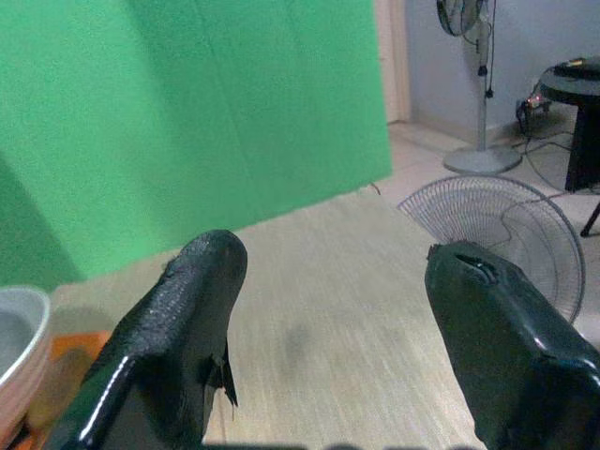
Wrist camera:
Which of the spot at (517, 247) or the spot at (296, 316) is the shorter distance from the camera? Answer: the spot at (296, 316)
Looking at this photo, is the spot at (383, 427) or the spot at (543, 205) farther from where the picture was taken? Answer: the spot at (543, 205)
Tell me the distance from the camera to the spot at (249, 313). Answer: 33.2 centimetres
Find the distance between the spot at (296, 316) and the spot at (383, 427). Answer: 11.5 centimetres
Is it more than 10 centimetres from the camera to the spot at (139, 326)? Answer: no
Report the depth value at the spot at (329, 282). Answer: 34.3 centimetres
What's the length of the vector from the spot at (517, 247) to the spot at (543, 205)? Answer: 9.5 centimetres
